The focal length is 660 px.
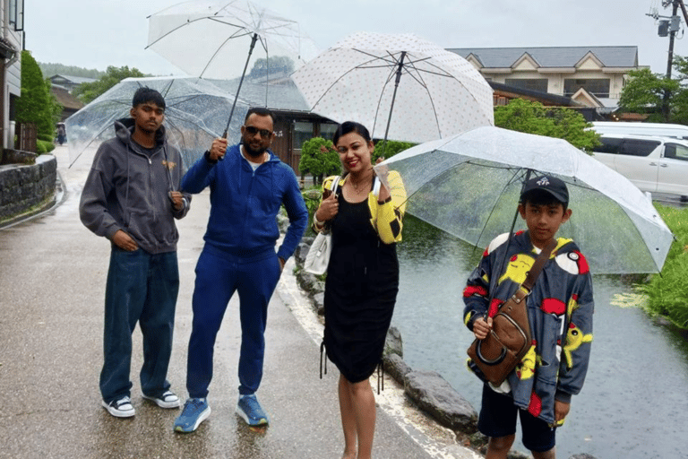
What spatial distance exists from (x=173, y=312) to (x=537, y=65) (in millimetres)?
46158

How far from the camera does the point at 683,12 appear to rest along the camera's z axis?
22.5 meters

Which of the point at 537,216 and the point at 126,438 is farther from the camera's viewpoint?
the point at 126,438

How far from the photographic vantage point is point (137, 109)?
12.6 ft

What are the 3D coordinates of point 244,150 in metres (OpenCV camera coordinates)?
(-0.60, -0.48, 3.94)

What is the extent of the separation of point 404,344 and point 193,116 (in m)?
3.16

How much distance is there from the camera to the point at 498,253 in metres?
3.04

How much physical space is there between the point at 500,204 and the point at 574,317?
2.65ft

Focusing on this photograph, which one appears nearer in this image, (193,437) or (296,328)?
(193,437)

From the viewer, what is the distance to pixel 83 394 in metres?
4.36

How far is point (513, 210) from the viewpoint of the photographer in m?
3.44

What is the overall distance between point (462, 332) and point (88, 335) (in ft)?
12.2

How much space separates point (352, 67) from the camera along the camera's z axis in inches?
182

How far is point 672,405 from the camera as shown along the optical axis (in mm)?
5309

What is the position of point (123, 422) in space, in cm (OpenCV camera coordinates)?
(-133, 116, 395)

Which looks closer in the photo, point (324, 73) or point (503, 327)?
point (503, 327)

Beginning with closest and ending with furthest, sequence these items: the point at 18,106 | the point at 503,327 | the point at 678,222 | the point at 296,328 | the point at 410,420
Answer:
1. the point at 503,327
2. the point at 410,420
3. the point at 296,328
4. the point at 678,222
5. the point at 18,106

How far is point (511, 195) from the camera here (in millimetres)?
3400

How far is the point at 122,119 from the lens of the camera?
13.1ft

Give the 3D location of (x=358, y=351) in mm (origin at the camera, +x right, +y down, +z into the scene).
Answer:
(76, 629, 3375)

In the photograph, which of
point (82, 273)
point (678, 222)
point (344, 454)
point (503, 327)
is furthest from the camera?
point (678, 222)

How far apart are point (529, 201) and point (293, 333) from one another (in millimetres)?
3653

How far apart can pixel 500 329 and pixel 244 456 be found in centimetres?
167
